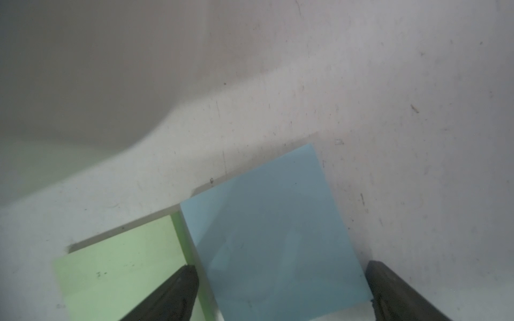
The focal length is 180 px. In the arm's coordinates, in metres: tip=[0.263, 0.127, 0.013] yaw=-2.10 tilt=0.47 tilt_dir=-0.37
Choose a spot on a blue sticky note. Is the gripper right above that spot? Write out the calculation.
Blue sticky note: pixel (272, 228)
Going straight down, the gripper lands at: (276, 269)
Gap right in the image ≈ -0.002 m
Gap up in the image ≈ 0.021 m
Image right, in the arm's axes = (cos(yaw), sin(yaw)) = (cos(-2.10), sin(-2.10)) = (-0.505, -0.863)
Image up, in the arm's axes = (-sin(yaw), cos(yaw)) = (0.863, -0.505)
Move = gap right × image right + gap up × image up = -0.002 × (-0.505, -0.863) + 0.021 × (0.863, -0.505) = (0.019, -0.009) m
Goal = tip + move = (0.263, 0.127) + (0.019, -0.009) = (0.282, 0.118) m
Length of the move = √(0.019² + (-0.009)²) = 0.021 m
Lined up (within 0.02 m)? 0.021 ≥ 0.02, so no
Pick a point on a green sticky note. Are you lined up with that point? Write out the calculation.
Green sticky note: pixel (117, 278)
Going straight down, the gripper lands at: (276, 269)
Gap right in the image ≈ -0.091 m
Gap up in the image ≈ -0.010 m
Image right, in the arm's axes = (cos(yaw), sin(yaw)) = (cos(-2.10), sin(-2.10)) = (-0.505, -0.863)
Image up, in the arm's axes = (-sin(yaw), cos(yaw)) = (0.863, -0.505)
Move = gap right × image right + gap up × image up = -0.091 × (-0.505, -0.863) + (-0.010) × (0.863, -0.505) = (0.037, 0.084) m
Goal = tip + move = (0.263, 0.127) + (0.037, 0.084) = (0.300, 0.211) m
Length of the move = √(0.037² + 0.084²) = 0.092 m
Lined up (within 0.02 m)? 0.092 ≥ 0.02, so no
